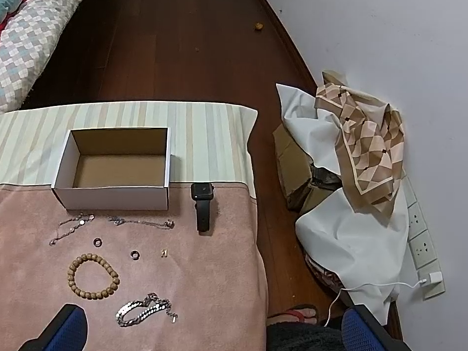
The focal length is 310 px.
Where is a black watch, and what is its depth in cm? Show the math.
Position in the image: (201, 190)
Edges: (202, 182), (202, 231)
Size in pixels = 231 - 182 = 49 px
True size ≈ 7.2 cm
Distance from the camera = focal length * true size / size in pixels = 310 * 7.2 / 49 = 45.6 cm
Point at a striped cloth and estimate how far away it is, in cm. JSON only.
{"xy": [20, 150], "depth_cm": 49.5}
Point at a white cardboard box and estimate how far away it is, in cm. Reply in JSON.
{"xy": [108, 168], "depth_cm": 49.3}
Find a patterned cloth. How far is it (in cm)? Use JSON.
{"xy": [28, 40], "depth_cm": 64.7}
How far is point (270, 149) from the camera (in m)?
1.11
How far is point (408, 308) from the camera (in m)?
0.74
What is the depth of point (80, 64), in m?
1.25
